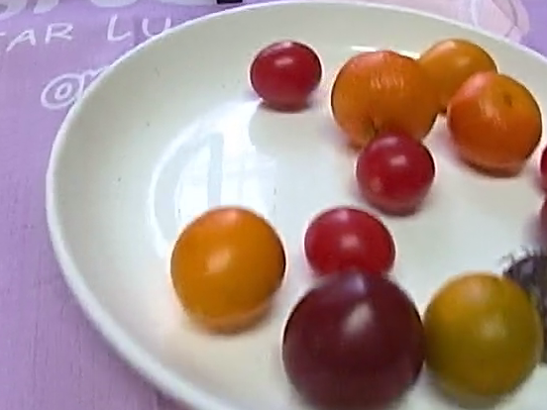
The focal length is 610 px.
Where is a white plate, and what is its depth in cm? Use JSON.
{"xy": [168, 137], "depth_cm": 25.6}
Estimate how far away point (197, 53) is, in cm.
27.2
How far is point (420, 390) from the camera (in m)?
0.19
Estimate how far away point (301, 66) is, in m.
0.26
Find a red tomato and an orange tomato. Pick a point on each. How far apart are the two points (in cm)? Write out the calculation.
Red tomato: pixel (345, 240), depth ≈ 19.5 cm
Orange tomato: pixel (230, 257), depth ≈ 17.9 cm
Difference in the image plane ≈ 3.6 cm
Depth difference = 19.5 - 17.9 = 1.6 cm
Total distance = √(difference in the image plane² + depth difference²) = √(3.6² + 1.6²) = 3.9 cm
